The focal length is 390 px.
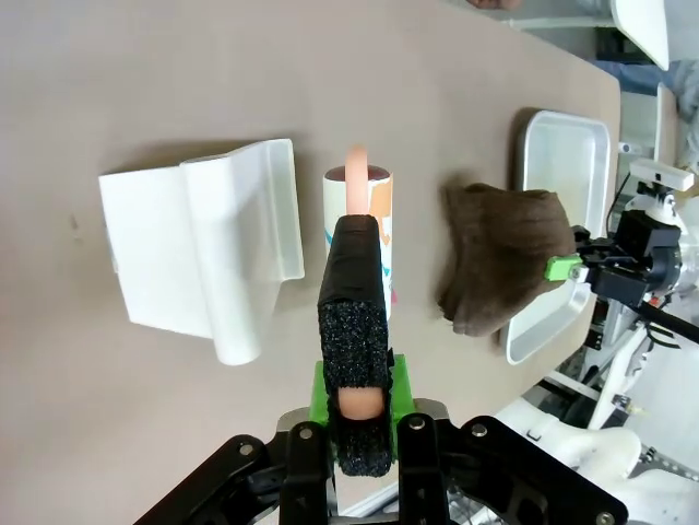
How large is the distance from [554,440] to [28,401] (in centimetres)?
88.4

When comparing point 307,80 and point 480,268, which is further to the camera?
point 480,268

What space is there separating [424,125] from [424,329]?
22.1 cm

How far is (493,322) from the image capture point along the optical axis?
0.386m

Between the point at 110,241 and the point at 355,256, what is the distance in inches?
7.13

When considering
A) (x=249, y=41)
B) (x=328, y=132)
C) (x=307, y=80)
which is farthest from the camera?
(x=328, y=132)

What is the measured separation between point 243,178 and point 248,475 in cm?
14.7

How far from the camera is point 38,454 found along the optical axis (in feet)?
0.720

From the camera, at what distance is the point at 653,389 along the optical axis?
291.9 cm

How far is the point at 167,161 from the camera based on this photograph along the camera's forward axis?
0.230m

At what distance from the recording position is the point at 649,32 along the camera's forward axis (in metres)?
0.723

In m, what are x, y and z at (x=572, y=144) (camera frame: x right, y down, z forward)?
(0.339, -0.217, 0.530)

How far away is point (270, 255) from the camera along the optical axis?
25.8 cm

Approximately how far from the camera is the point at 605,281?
1.025 ft

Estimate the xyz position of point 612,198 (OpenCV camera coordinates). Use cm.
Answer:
(53.5, -17.7, 69.6)

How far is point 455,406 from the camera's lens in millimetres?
544

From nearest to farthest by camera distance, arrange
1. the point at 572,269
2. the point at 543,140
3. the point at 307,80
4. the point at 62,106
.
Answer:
the point at 62,106
the point at 307,80
the point at 572,269
the point at 543,140

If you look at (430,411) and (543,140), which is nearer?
(430,411)

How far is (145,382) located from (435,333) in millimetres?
315

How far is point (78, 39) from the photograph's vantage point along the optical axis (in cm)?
16.5

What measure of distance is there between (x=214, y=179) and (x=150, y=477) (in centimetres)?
27.8

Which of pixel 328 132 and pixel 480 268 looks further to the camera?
pixel 480 268

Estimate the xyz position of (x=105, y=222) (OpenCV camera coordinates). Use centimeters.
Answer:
(-16.3, -3.9, 21.8)
